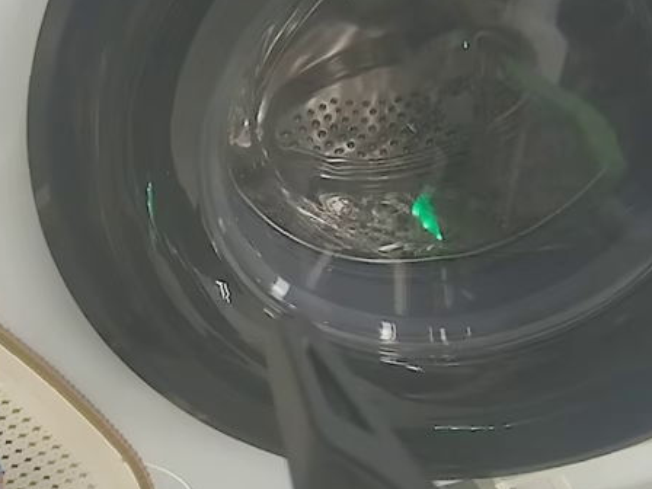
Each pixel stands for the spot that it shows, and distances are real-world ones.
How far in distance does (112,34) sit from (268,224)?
0.199 metres

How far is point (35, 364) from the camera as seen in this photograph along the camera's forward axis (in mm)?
516

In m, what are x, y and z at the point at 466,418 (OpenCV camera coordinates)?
(0.092, 0.119, 0.539)

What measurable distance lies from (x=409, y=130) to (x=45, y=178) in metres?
0.232

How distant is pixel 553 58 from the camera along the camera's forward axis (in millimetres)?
447

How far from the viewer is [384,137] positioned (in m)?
0.486

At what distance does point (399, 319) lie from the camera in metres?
0.539

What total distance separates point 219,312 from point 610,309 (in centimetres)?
24.6

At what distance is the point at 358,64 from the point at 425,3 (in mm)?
52

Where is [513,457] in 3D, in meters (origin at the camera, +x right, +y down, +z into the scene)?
(0.123, 0.146, 0.545)

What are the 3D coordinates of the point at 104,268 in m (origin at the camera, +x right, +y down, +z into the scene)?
(-0.136, 0.016, 0.436)

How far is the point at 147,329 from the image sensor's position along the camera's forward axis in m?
0.470

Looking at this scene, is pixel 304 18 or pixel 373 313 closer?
pixel 304 18

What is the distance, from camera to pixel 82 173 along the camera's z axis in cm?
39.3

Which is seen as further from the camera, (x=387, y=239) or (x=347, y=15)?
(x=387, y=239)

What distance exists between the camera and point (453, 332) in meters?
0.540

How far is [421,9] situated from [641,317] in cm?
23.9

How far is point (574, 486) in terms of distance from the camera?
184.6 cm

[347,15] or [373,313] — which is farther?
[373,313]

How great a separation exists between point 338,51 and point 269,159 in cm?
8.5

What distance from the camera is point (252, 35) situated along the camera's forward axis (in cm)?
39.0
